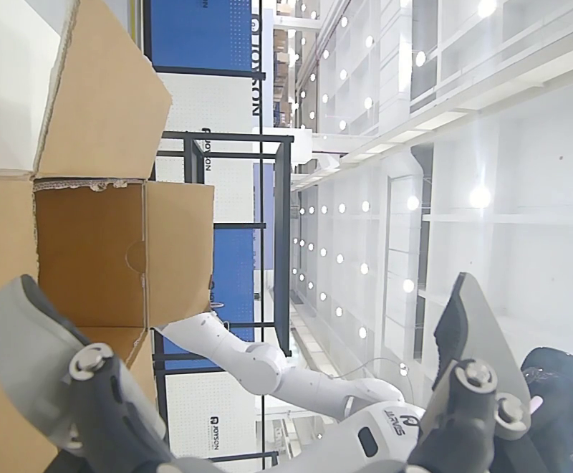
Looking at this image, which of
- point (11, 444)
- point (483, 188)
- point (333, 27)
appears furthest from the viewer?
point (333, 27)

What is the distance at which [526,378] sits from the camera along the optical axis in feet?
1.905

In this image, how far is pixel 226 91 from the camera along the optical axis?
315.6cm

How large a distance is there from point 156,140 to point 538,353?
2.426ft

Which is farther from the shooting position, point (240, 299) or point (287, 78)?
point (287, 78)

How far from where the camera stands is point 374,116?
21.557ft

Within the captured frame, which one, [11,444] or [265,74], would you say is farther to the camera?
[265,74]

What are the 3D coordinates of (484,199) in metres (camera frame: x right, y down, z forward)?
(2.801, -0.524, 4.810)

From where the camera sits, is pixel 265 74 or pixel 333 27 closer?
pixel 265 74

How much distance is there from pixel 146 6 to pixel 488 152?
451.4cm

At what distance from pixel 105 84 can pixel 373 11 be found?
7.061m

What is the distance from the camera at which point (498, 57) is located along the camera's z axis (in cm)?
447.2

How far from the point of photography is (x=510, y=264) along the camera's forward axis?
4.369 m

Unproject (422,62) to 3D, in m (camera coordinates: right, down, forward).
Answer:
(2.183, -2.777, 5.580)

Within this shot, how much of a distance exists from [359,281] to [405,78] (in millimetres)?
3783

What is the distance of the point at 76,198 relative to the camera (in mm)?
492

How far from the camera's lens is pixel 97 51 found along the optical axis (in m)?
0.234

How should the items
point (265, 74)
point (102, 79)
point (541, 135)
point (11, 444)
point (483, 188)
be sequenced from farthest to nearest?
1. point (483, 188)
2. point (541, 135)
3. point (265, 74)
4. point (102, 79)
5. point (11, 444)

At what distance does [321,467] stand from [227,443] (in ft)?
11.322

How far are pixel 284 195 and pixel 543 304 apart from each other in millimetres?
4232

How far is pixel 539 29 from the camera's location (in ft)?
13.122

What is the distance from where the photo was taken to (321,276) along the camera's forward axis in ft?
25.855

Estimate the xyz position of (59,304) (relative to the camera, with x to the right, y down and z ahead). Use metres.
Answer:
(-0.342, 0.102, 0.504)
